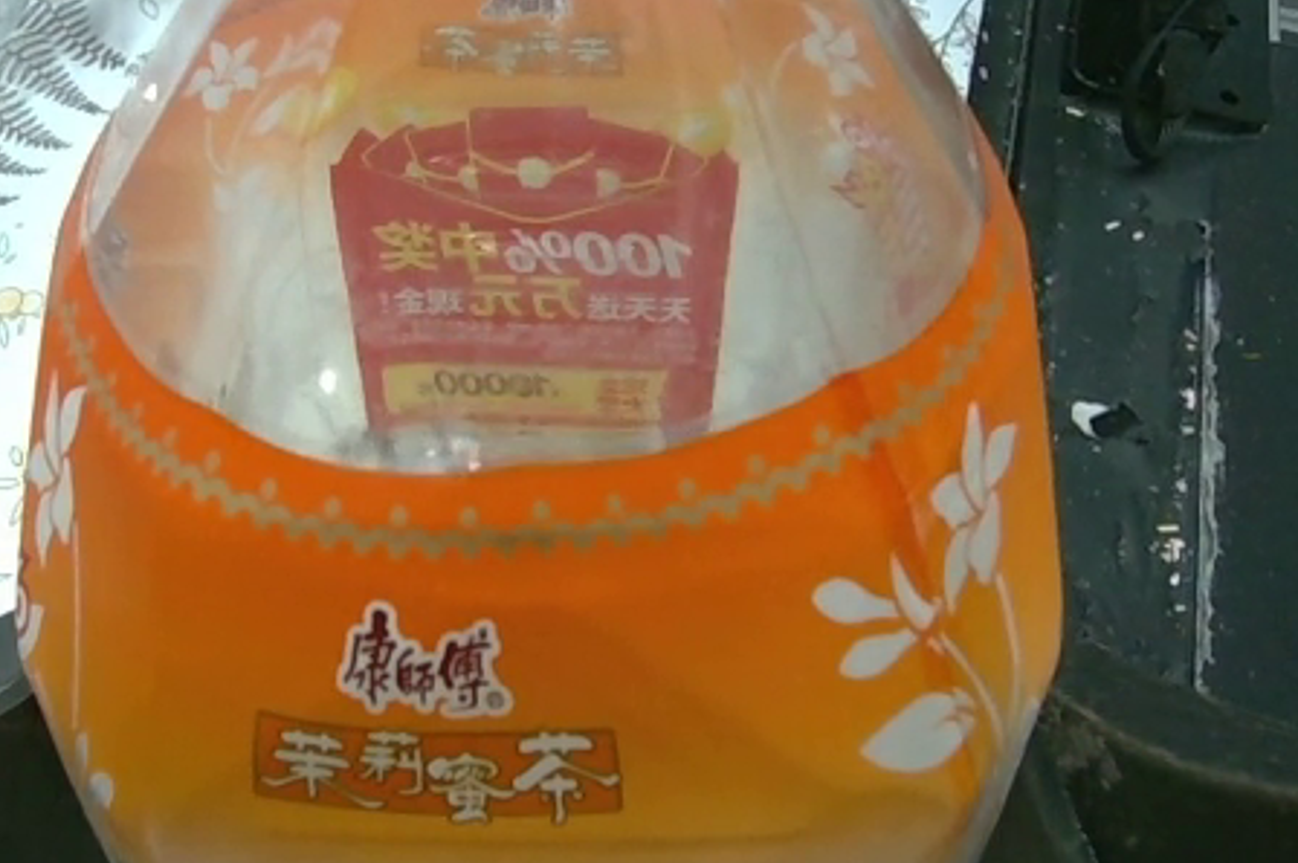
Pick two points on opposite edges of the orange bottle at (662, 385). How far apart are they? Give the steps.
Physical size: about 6.4 cm
Opposite edges: (42, 385), (1038, 385)
Size in the image = 1038 - 42 = 996 px
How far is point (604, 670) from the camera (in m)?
0.061
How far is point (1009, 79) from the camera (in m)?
0.405
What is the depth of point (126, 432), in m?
0.067
